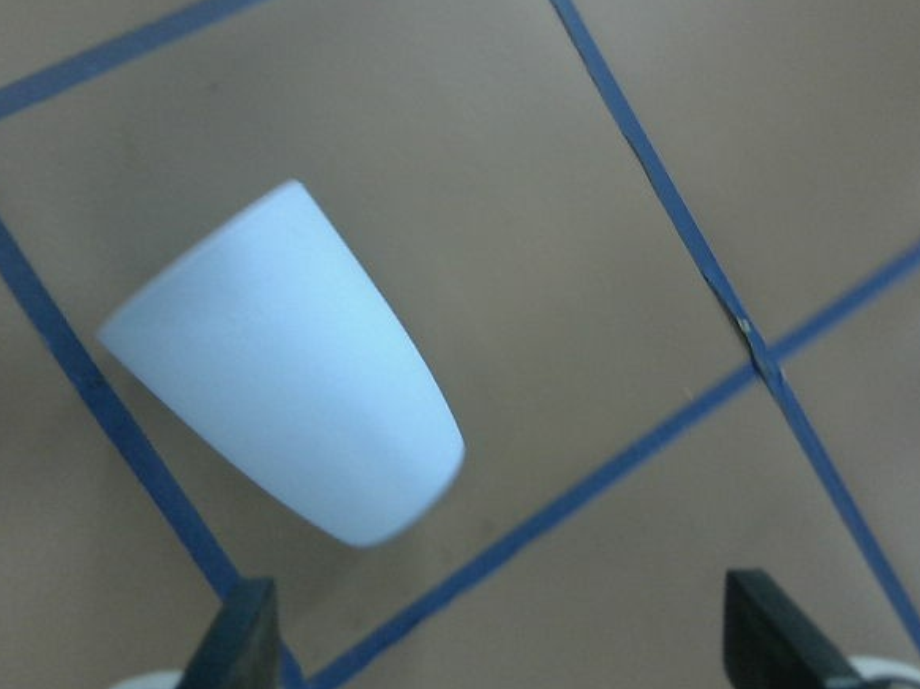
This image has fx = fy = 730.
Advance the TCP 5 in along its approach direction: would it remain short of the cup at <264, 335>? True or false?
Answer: False
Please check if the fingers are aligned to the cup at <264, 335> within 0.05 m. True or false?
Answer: False
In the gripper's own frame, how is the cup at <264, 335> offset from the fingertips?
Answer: Left: 2.4 in / up: 2.0 in / forward: 2.0 in
